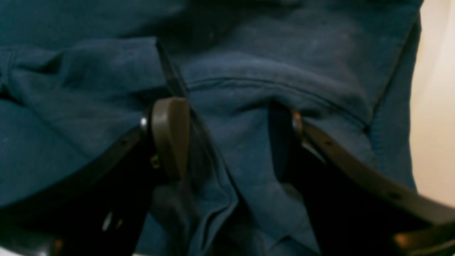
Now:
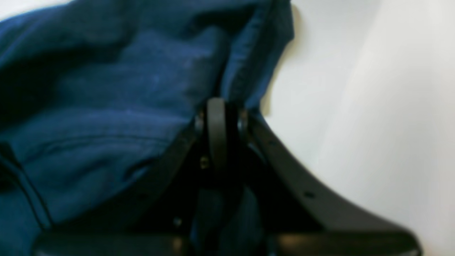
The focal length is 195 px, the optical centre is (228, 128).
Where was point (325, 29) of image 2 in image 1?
[426, 25]
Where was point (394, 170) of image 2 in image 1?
[452, 155]
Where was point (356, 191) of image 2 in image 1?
[422, 166]
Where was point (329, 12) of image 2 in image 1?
[431, 12]
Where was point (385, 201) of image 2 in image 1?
[441, 180]
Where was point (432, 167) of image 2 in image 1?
out of view
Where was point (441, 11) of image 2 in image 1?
out of view
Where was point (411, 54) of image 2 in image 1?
out of view
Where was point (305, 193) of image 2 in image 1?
on the gripper
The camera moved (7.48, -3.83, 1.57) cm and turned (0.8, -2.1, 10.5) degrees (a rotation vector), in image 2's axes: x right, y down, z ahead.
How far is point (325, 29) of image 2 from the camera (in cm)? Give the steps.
Match in image 1: (426, 25)
Lens distortion: too large to triangulate
Depth by eye ≈ 12.1 cm
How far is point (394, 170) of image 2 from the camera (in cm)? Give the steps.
Match in image 1: (452, 155)
Lens distortion: too large to triangulate
Depth by eye ≈ 13.0 cm
